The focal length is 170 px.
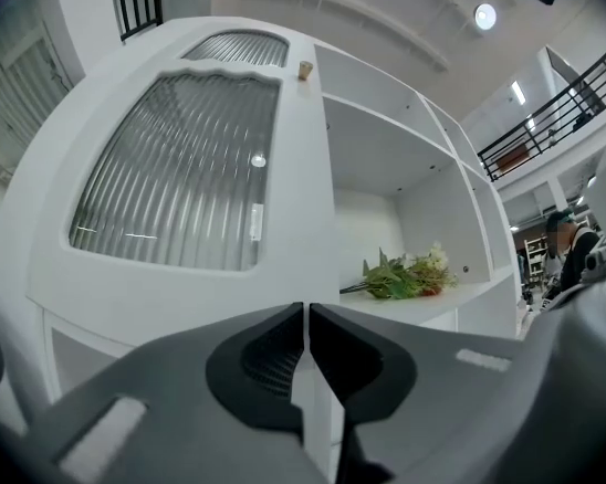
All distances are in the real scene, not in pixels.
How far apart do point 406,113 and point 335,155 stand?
405 millimetres

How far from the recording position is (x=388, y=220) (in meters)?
0.482

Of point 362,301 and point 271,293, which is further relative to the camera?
point 362,301

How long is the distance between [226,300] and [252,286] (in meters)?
0.021

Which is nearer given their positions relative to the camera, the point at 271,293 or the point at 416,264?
the point at 271,293

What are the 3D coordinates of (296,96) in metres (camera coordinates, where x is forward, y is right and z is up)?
(0.163, -0.008, 0.180)

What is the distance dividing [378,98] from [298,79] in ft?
1.452

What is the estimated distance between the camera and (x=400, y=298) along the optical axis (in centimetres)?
26.3

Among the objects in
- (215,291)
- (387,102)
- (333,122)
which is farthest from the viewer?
(387,102)

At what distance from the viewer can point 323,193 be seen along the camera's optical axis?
5.50 inches

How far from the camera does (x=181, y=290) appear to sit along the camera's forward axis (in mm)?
108

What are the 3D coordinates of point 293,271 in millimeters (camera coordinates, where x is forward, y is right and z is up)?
(125, -7, -22)

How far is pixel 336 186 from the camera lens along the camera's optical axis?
0.443 m

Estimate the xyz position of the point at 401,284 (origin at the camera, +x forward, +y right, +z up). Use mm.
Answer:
(263, 171, -77)

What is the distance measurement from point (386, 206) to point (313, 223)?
0.454 m

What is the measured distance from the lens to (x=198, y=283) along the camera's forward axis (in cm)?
11.0

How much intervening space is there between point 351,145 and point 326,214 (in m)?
0.249

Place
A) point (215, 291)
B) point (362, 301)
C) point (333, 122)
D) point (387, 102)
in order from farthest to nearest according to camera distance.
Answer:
1. point (387, 102)
2. point (362, 301)
3. point (333, 122)
4. point (215, 291)

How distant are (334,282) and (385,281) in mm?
194

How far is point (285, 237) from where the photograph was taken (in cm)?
12.8

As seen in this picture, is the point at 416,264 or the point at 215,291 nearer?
the point at 215,291

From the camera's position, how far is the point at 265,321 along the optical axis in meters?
0.083

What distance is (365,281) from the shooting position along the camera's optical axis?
30.2 centimetres
